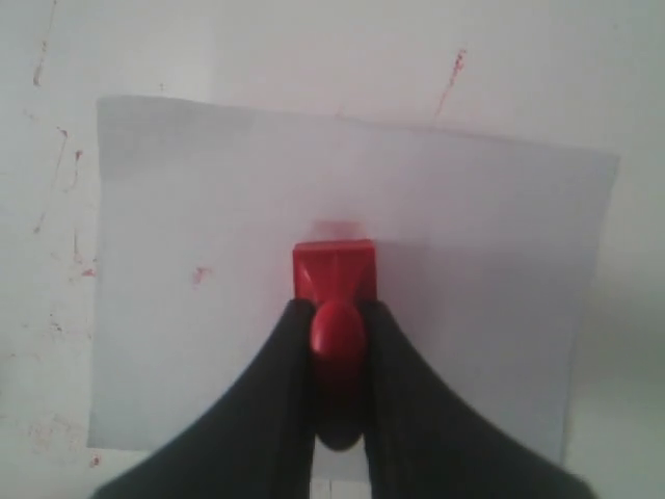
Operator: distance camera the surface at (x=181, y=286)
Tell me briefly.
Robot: The depth is 17.4 cm.
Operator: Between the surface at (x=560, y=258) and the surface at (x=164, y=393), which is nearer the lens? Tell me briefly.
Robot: The surface at (x=560, y=258), by the look of it.
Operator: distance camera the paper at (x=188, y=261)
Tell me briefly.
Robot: It's 17.3 cm away.
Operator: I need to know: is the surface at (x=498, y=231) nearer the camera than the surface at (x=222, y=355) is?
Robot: Yes
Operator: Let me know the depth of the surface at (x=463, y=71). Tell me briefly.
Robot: Maybe 14.6 cm.
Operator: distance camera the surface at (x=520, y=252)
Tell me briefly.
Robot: 14.8 cm from the camera.
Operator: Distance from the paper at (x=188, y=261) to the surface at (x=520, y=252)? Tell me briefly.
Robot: About 10.5 cm, straight-line.
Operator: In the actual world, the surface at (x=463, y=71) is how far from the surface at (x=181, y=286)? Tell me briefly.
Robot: It's about 11.3 cm.
